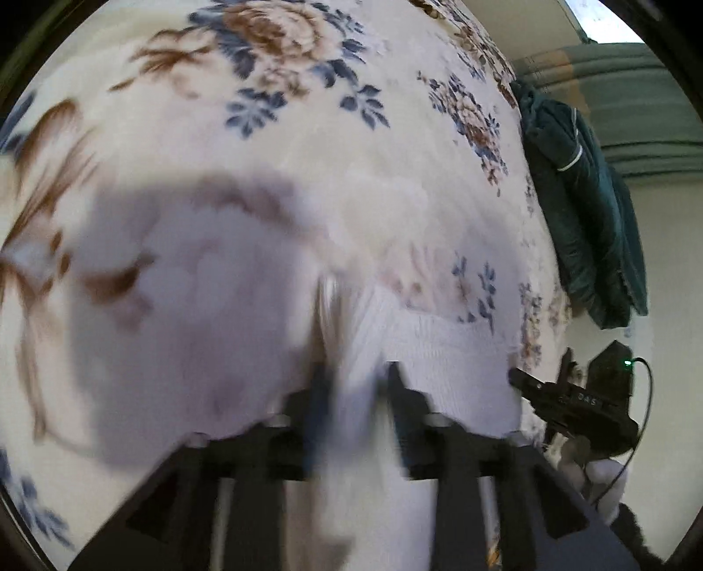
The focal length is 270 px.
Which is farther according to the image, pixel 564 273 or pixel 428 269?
pixel 564 273

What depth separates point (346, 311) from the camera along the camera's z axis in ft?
0.51

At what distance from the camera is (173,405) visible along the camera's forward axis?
9.3 centimetres

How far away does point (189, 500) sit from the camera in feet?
0.14

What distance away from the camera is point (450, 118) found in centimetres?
25.8

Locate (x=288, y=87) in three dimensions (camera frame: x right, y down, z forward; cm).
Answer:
(-4.0, -13.0, 12.6)

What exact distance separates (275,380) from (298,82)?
0.591 feet

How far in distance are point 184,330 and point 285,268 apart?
58 mm

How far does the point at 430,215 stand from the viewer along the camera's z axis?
0.21 meters

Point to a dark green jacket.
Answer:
(584, 211)

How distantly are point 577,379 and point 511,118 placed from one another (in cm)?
84.5

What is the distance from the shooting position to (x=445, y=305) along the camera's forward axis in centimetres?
22.9

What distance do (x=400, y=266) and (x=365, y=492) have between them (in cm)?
15.5

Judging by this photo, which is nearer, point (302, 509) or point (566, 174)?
point (302, 509)

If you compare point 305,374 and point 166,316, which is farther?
point 305,374

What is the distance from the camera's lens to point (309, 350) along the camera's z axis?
140mm

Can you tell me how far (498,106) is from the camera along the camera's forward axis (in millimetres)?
407

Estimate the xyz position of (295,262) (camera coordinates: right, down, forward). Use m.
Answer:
(-0.029, -0.018, 0.135)
